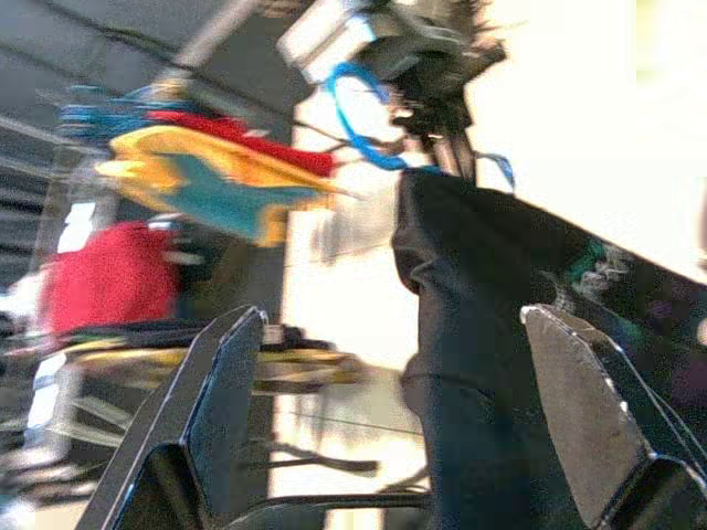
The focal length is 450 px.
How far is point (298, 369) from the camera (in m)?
0.95
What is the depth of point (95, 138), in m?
0.95
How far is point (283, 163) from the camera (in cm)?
105.9
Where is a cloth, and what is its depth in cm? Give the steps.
Position in the image: (229, 129)
Opposite edges: (165, 110), (333, 166)
Size in pixels = sqrt((333 - 165)^2 + (166 - 110)^2) = 177 px
Real size: about 40.6 cm
Depth = focal length * real size / size in pixels = 450 * 40.6 / 177 = 103.2 cm
